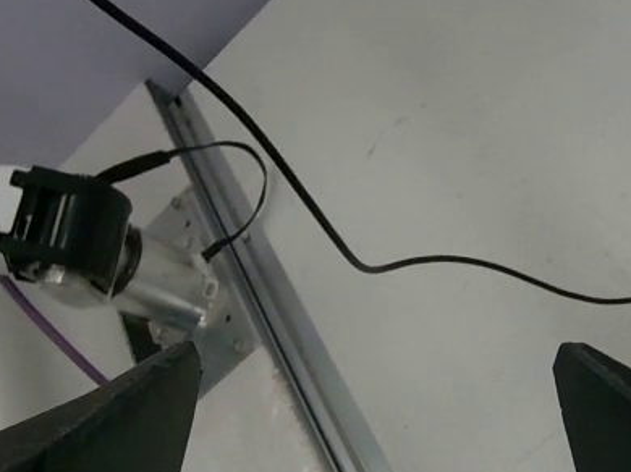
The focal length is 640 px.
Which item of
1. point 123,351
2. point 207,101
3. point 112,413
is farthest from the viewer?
point 207,101

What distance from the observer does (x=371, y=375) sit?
1.422 ft

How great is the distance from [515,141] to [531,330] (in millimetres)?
137

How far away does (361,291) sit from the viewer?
1.526ft

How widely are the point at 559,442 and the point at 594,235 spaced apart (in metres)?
0.13

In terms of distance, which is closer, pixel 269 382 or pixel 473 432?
pixel 473 432

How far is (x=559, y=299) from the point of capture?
0.37 metres

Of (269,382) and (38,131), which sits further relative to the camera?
(38,131)

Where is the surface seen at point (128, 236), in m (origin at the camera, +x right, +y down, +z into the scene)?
(-0.137, 0.001, 0.487)

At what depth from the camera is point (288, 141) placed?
576mm

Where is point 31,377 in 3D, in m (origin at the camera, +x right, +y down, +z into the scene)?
(-0.284, 0.143, 0.666)

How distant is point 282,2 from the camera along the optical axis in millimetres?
664

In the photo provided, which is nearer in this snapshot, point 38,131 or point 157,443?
point 157,443

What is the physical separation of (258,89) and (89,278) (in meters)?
0.27

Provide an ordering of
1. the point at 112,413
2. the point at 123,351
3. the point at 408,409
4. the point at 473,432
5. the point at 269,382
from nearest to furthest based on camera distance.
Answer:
the point at 112,413
the point at 473,432
the point at 408,409
the point at 269,382
the point at 123,351

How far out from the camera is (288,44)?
24.88 inches

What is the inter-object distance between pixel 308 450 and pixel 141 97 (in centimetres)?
46.5

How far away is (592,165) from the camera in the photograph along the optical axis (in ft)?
1.29

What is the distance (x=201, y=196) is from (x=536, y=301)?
0.34 meters

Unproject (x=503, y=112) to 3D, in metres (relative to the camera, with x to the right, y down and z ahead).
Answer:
(0.136, -0.089, 0.450)

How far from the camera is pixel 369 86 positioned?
1.779 feet

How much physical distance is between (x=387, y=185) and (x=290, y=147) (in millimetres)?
119

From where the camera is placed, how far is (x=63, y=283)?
1.438 feet
